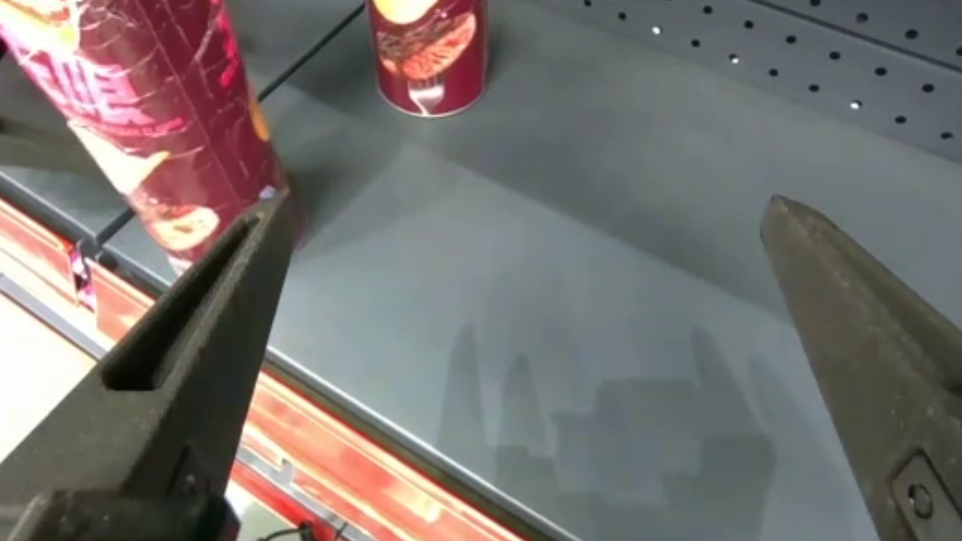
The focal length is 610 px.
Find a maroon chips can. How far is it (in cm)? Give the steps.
Location: (427, 13)
Edges: (367, 9), (486, 7)
Size in pixels = √((486 − 367)² + (9 − 7)²) = 119 px
Actual size ≈ 5.9 cm
Distance = focal length × actual size / size in pixels = 610 × 5.9 / 119 = 30.2 cm
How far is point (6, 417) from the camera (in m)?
1.141
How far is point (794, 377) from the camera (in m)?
0.269
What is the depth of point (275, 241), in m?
0.117
